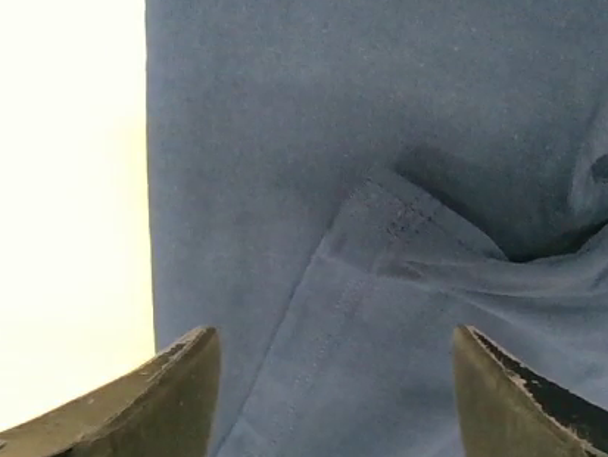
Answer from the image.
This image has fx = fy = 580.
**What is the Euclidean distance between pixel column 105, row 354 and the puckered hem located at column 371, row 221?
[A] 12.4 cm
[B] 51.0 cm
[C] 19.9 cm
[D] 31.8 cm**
A

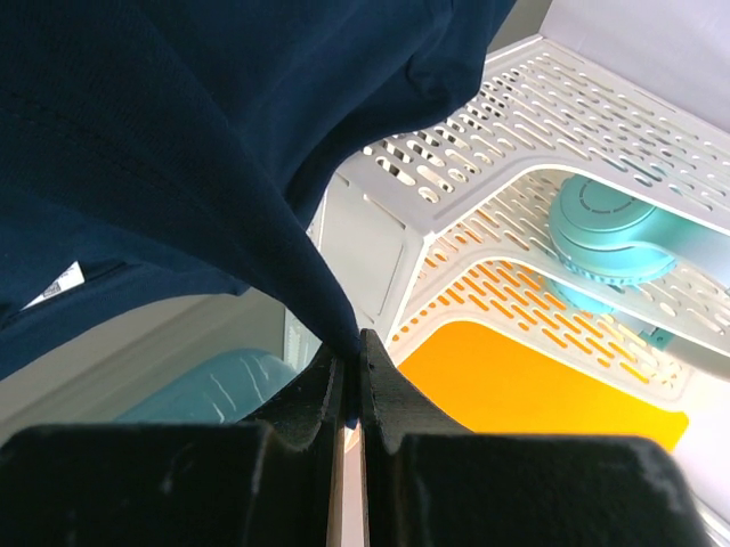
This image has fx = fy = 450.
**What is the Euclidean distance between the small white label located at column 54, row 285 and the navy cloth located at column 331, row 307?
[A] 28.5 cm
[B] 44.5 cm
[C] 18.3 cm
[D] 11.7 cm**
D

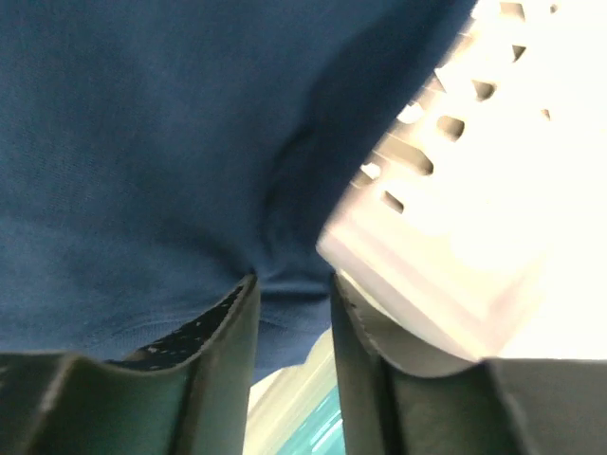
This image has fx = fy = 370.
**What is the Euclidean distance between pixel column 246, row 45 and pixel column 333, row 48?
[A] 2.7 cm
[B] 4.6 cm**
A

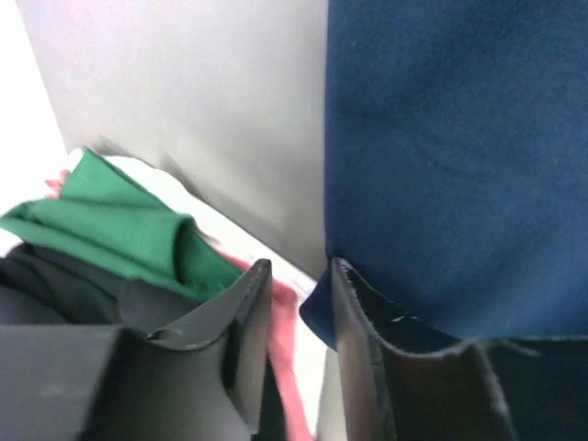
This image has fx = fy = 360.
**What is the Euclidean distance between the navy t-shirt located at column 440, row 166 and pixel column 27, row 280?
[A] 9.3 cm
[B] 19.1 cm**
B

